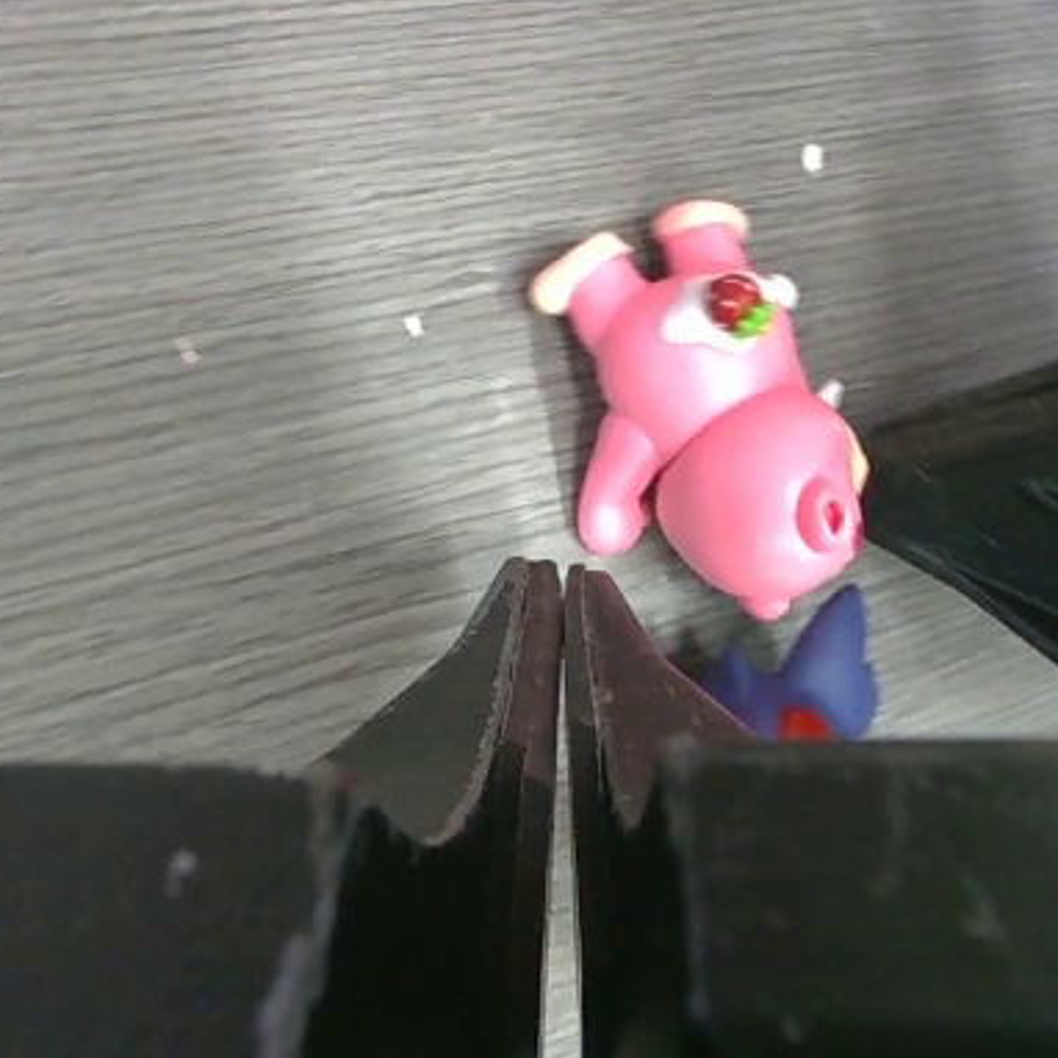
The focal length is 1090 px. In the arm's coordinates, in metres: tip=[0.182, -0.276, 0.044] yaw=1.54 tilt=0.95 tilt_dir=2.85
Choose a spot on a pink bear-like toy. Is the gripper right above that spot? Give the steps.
Pink bear-like toy: at (718, 416)
Where the gripper would land: (491, 582)
Gap right in the picture ≈ 0.027 m
Gap up in the picture ≈ 0.026 m
Picture right, in the arm's axes = (cos(yaw), sin(yaw)) = (cos(1.54), sin(1.54)) = (0.031, 1.000)
Picture up, in the arm's axes = (-sin(yaw), cos(yaw)) = (-1.000, 0.031)
Move = gap right * picture right + gap up * picture up = 0.027 * (0.031, 1.000) + 0.026 * (-1.000, 0.031) = (-0.025, 0.028) m
Target = tip + move = (0.182, -0.276) + (-0.025, 0.028) = (0.157, -0.248) m
Length of the move = sqrt((-0.025)^2 + 0.028^2) = 0.038 m
Lined up (within 0.02 m)? 0.038 >= 0.02, so no
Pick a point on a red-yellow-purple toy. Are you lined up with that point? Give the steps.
Red-yellow-purple toy: at (812, 679)
Where the gripper would land: (491, 582)
Gap right in the picture ≈ 0.045 m
Gap up in the picture ≈ -0.015 m
Picture right, in the arm's axes = (cos(yaw), sin(yaw)) = (cos(1.54), sin(1.54)) = (0.031, 1.000)
Picture up, in the arm's axes = (-sin(yaw), cos(yaw)) = (-1.000, 0.031)
Move = gap right * picture right + gap up * picture up = 0.045 * (0.031, 1.000) + (-0.015) * (-1.000, 0.031) = (0.016, 0.045) m
Target = tip + move = (0.182, -0.276) + (0.016, 0.045) = (0.198, -0.231) m
Length of the move = sqrt(0.016^2 + 0.045^2) = 0.048 m
Lined up (within 0.02 m)? 0.048 >= 0.02, so no
